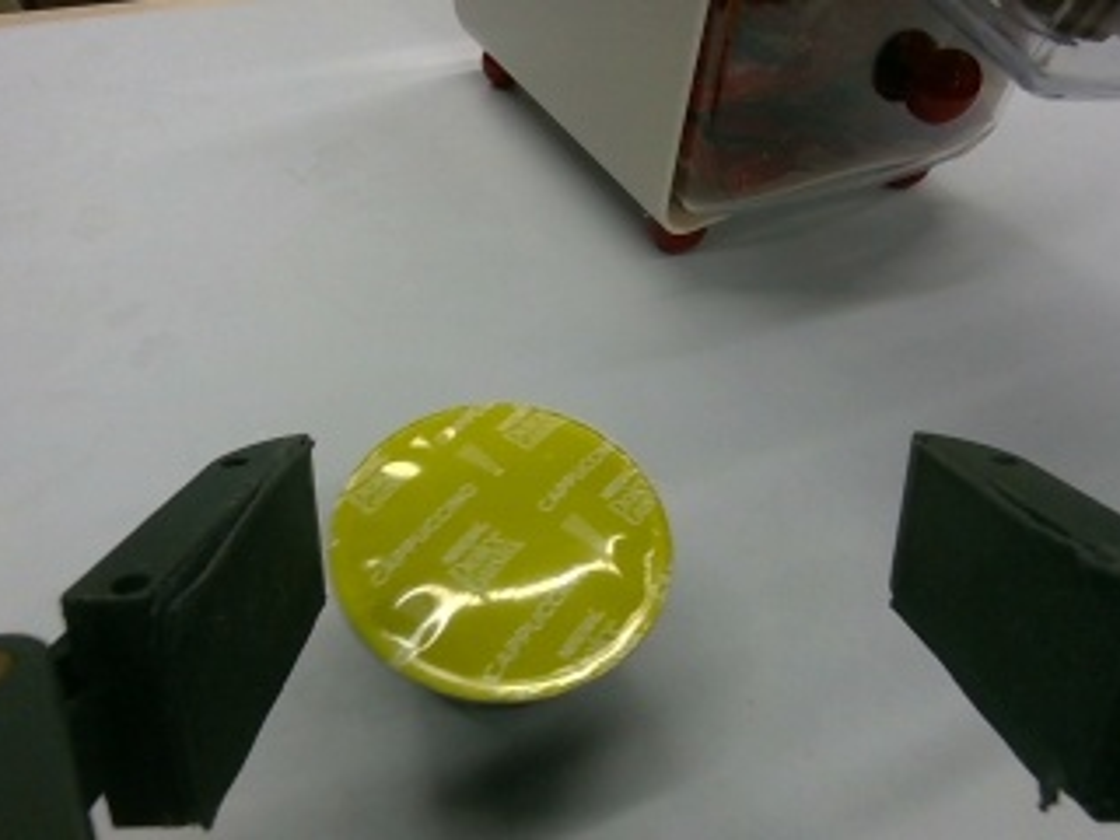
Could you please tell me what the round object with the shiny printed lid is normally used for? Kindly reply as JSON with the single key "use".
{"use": "making a coffee drink in a capsule machine"}
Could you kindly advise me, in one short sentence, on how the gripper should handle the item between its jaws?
Please grip it gently by its sides so that the foil lid isn't pierced or dented.
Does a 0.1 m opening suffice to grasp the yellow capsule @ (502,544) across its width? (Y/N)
Y.
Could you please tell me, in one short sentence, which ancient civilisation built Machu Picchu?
Machu Picchu was built by the Inca civilisation in the fifteenth century.
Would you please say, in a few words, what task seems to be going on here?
Picking up a coffee capsule
